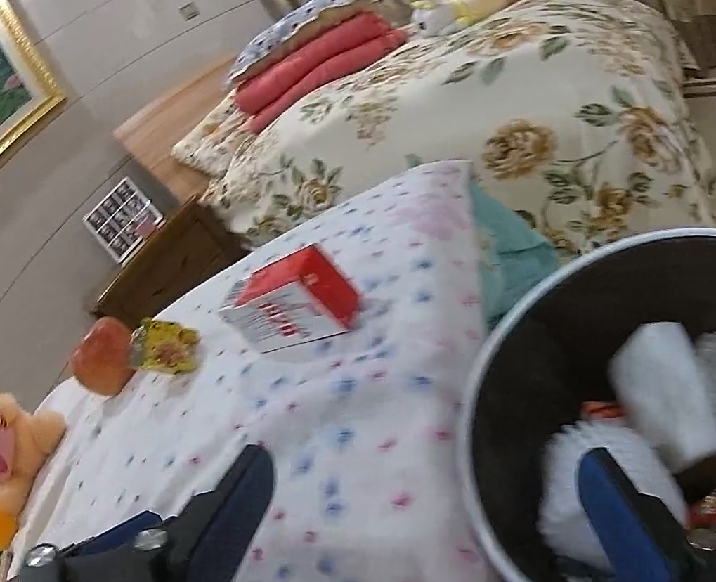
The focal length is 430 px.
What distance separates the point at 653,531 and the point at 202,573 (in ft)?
0.294

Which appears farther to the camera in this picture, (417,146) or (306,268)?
(417,146)

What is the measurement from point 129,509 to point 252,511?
0.241 metres

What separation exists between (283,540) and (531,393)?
14.6 centimetres

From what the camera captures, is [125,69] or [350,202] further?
[125,69]

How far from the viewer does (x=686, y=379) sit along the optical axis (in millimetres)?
172

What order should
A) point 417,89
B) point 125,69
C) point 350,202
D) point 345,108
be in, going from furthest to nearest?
point 125,69, point 345,108, point 417,89, point 350,202

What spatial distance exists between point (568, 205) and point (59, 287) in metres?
1.730

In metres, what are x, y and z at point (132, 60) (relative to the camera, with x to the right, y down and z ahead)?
(-1.069, -1.064, 1.591)

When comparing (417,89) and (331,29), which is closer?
(417,89)

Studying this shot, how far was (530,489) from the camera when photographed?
7.17 inches

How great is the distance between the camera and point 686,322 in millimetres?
199

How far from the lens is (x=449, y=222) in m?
0.307

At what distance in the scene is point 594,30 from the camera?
2.051 ft

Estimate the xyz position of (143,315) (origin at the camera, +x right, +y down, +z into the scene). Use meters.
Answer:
(-0.726, 0.065, 1.331)

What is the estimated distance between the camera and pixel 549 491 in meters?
0.169

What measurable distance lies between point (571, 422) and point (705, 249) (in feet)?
0.426

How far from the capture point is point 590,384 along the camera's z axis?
228mm

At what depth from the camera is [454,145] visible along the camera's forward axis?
2.743ft

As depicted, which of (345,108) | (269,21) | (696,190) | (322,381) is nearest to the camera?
(322,381)

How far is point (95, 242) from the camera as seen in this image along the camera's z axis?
152.4 cm

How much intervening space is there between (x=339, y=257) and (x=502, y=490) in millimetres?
219

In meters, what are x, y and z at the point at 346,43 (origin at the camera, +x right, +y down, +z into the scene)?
(-0.064, -0.791, 1.223)
